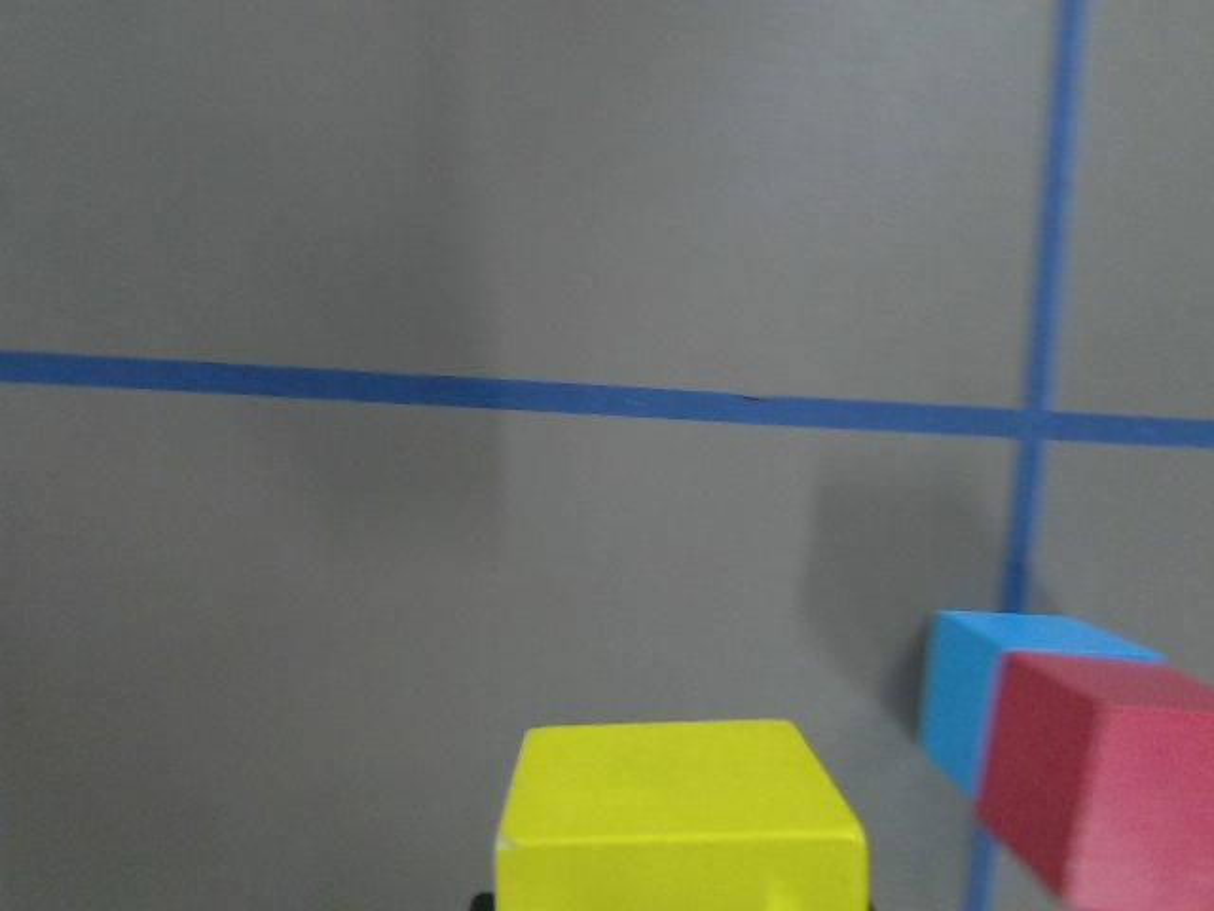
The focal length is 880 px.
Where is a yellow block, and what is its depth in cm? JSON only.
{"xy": [685, 815], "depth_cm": 12.9}
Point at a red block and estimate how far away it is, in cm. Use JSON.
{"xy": [1097, 782], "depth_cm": 22.6}
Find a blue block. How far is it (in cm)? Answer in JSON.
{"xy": [972, 640], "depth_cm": 29.0}
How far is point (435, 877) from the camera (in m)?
0.300
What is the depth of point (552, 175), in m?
0.287
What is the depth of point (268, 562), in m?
0.289
